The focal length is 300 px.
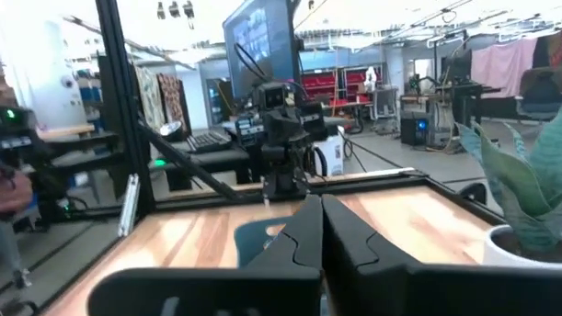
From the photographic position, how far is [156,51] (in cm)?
464.3

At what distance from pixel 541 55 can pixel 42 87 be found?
6643 mm

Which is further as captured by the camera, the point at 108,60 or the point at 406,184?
the point at 406,184

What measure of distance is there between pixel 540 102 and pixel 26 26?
6775mm

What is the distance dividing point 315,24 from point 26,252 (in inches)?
184.92

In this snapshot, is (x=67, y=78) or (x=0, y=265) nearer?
(x=0, y=265)

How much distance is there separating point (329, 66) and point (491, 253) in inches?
203.17

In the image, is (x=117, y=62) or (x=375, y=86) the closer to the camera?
(x=117, y=62)

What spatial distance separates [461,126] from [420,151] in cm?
454.5

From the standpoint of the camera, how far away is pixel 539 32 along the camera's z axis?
4.56 metres

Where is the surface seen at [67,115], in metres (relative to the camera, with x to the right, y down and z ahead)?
(-2.509, -0.503, 3.556)

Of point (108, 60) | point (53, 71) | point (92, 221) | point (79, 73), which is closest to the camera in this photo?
point (108, 60)

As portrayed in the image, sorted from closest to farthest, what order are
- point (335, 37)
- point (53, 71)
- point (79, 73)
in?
point (53, 71) < point (79, 73) < point (335, 37)

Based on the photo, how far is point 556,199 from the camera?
11.72 inches

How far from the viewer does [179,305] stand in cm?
3.5

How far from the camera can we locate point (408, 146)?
194.43 inches

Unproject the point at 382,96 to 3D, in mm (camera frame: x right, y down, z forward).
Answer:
(1805, -1089, 5272)

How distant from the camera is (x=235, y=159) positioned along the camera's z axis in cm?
112.9

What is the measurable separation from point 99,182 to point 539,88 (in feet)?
19.74

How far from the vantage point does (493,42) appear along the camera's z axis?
4856mm

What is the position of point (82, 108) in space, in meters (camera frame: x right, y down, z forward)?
(-2.460, -0.610, 3.744)

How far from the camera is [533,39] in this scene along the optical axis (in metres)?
4.38

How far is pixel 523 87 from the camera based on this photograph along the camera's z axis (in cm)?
447.5
